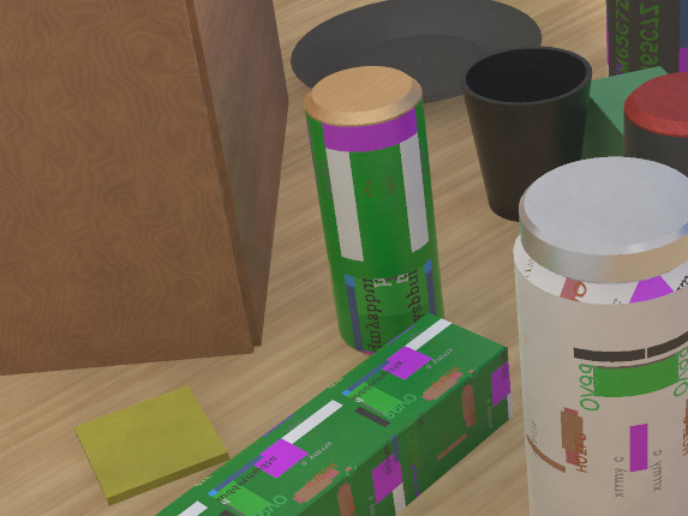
Q: Find the distance between the tile located at 150,444 and the camera. I need it in centimetres.
A: Around 62.8 cm
Q: In terms of distance to the camera, which is greater: the spot at 259,358 or the jar located at 614,359?
A: The spot at 259,358
Q: Is the box located at 323,481 farther from the camera than the plate located at 414,40, or is it the other way around?
A: The plate
Q: What's the z-distance of the spot at 299,265 from the camera (centimetres)?
A: Around 74.7 cm
